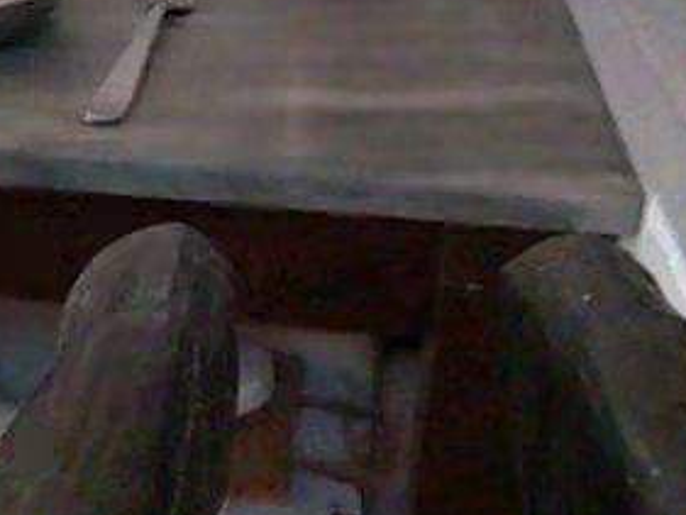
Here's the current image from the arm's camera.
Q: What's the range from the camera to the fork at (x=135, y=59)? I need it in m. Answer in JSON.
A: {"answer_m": 0.42}
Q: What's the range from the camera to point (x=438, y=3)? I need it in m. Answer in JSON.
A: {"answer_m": 0.52}
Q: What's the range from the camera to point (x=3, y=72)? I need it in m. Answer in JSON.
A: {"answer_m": 0.41}
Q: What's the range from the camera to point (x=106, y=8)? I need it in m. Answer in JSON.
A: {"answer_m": 0.48}
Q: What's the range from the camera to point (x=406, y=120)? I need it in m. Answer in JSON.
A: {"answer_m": 0.39}
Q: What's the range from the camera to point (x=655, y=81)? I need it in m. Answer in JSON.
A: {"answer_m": 0.45}
